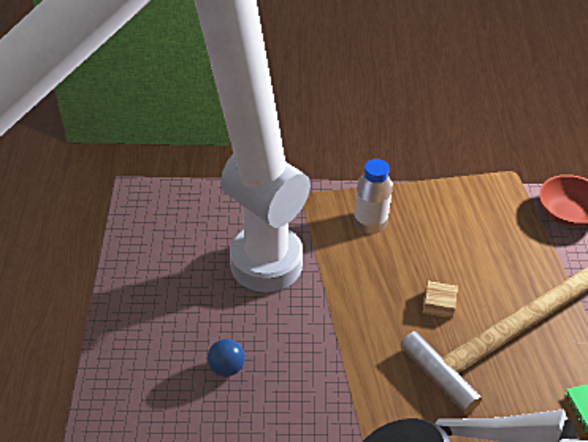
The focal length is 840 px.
[request] Identify whichever of the ball seen at (225, 357) and the bowl seen at (572, 200) lies farther from the camera.
[reply] bowl
[request] Do you think the spot at (76, 34) or the hammer seen at (498, 336) is closer to the camera?
[reply] spot at (76, 34)
[request] depth check: the spot at (572, 284) vs the spot at (409, 156), which is farther
[reply] spot at (409, 156)
